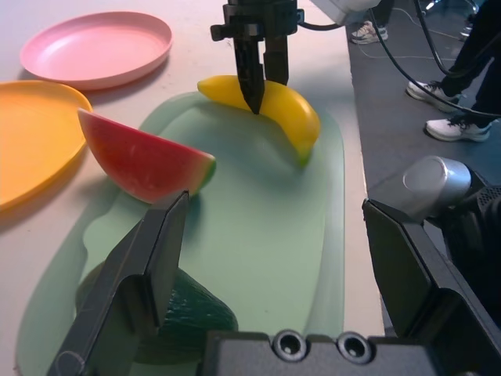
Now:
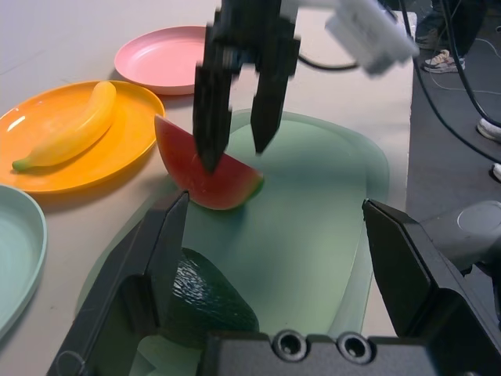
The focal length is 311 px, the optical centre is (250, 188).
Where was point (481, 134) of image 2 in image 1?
[410, 96]
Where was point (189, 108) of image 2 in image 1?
[123, 100]
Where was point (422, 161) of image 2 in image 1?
[364, 129]
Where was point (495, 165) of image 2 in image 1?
[428, 123]
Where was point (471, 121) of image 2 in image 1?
[401, 85]
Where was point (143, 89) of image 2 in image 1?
[62, 86]
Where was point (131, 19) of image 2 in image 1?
[34, 9]
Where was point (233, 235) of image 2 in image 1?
[191, 229]
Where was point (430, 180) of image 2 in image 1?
[374, 145]
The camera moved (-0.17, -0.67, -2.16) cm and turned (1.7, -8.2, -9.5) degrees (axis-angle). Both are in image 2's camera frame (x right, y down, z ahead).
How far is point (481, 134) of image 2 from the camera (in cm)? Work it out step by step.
In image 1: (410, 96)
Lens distortion: small
With the camera's turn undone = (410, 96) rotated by (-1.7, 8.2, 9.5) degrees = (484, 132)
Shift in x = 484 - 481 = 3 px, too small to triangulate
Depth by eye: about 145.7 cm
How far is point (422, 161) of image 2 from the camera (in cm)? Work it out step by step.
In image 1: (364, 129)
Lens distortion: small
With the camera's turn undone = (364, 129) rotated by (-1.7, 8.2, 9.5) degrees = (425, 159)
Shift in x = 425 - 422 = 3 px, too small to triangulate
Depth by eye: about 136.2 cm
